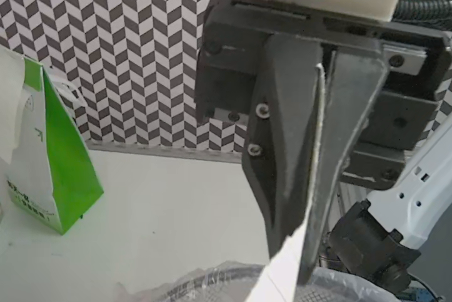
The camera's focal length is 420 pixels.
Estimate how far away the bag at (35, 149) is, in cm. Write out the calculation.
True size ≈ 26.6 cm
Endpoints: (8, 50), (58, 231)
Size in pixels = √((58 - 8)² + (231 - 50)²) = 188 px
Depth = focal length · true size / size in pixels = 420 · 26.6 / 188 = 59.4 cm
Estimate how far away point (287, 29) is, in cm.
16.5
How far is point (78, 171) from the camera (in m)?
0.634
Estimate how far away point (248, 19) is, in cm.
16.8
